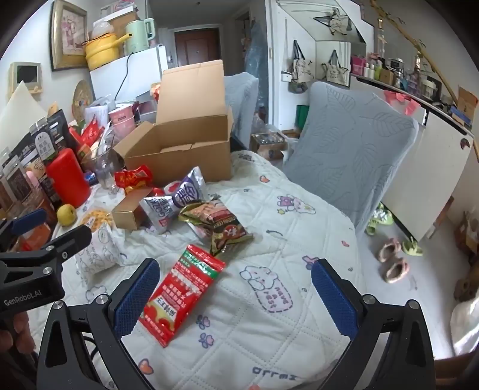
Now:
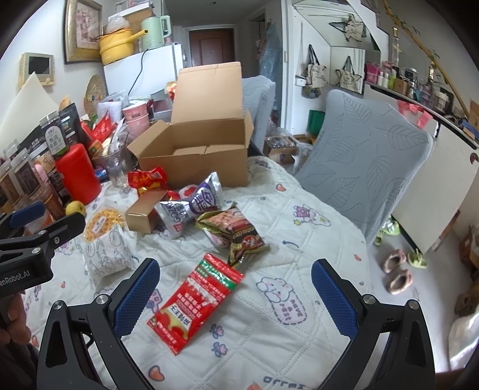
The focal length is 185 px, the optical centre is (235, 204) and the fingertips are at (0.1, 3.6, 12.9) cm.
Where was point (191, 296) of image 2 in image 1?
[175, 287]
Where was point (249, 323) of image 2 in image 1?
[235, 312]
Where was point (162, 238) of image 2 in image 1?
[147, 233]
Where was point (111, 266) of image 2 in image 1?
[100, 263]
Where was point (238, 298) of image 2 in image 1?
[221, 286]
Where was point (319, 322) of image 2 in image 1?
[307, 310]
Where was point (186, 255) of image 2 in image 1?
[171, 247]
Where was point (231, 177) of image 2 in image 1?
[214, 171]
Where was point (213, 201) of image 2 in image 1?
[196, 195]
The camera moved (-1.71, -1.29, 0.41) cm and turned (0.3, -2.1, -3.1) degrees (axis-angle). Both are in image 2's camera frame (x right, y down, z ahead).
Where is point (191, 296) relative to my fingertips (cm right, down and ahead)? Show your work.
In image 1: (175, 287)
Lens distortion: too large to triangulate
Depth ≈ 19.5 cm
Right of the camera ≈ -5.3 cm
Down from the camera ≈ 10.9 cm
From the fingertips = (right, down, depth) − fingertips = (-5.3, 10.9, 19.5) − (0.1, 3.6, 12.9) = (-5.4, 7.3, 6.6) cm
Between the fingers? no
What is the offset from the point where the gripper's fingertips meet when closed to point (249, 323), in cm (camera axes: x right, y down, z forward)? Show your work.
In image 1: (235, 312)
Lens distortion: too large to triangulate
Depth ≈ 18.4 cm
Right of the camera ≈ 1.6 cm
Down from the camera ≈ 13.8 cm
From the fingertips = (right, down, depth) − fingertips = (1.6, 13.8, 18.4) − (0.1, 3.6, 12.9) = (1.5, 10.2, 5.5) cm
Between the fingers? no
